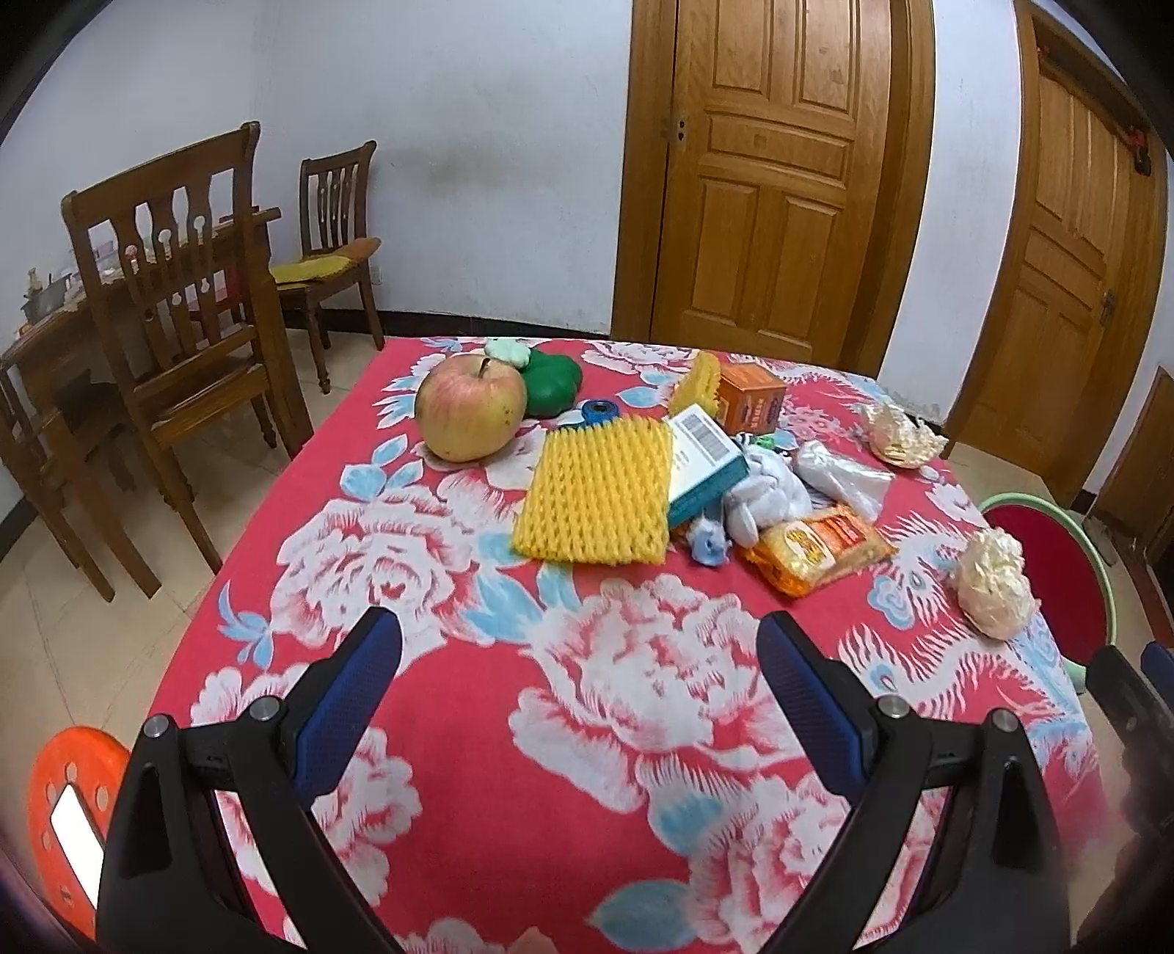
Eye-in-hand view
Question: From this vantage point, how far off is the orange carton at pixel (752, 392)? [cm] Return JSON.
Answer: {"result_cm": 31.1}

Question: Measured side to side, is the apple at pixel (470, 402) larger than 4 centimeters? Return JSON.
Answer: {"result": true}

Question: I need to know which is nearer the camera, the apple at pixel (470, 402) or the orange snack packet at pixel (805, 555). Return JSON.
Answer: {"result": "orange snack packet"}

